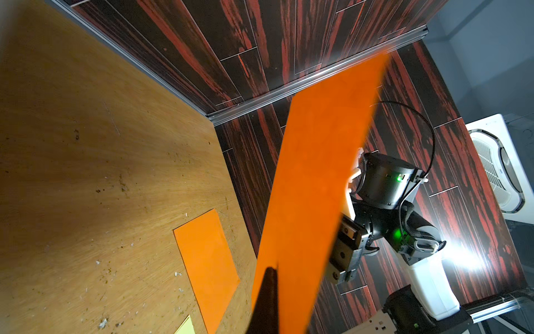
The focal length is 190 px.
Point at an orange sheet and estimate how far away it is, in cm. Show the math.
Location: (203, 245)
Edges: (194, 219), (224, 311)
Size in pixels = sqrt((224 - 194)^2 + (311 - 219)^2) = 97 px
Physical size ≈ 20.0 cm
Depth = focal length * physical size / size in pixels = 190 * 20.0 / 97 = 39.2 cm
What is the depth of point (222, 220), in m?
0.554
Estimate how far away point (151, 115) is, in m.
0.390
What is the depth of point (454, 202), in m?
0.734
